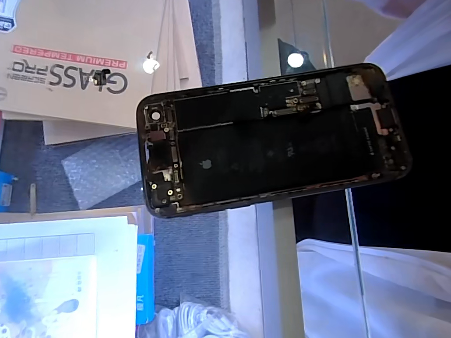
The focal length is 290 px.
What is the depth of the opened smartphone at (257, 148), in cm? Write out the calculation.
Opposite edges: (139, 159), (400, 121)
Physical span across the view: about 14.1 cm
Span in the image = sqrt((400 - 139)^2 + (159 - 121)^2) = 264 px
Depth = focal length * physical span / span in the image = 290 * 14.1 / 264 = 15.5 cm
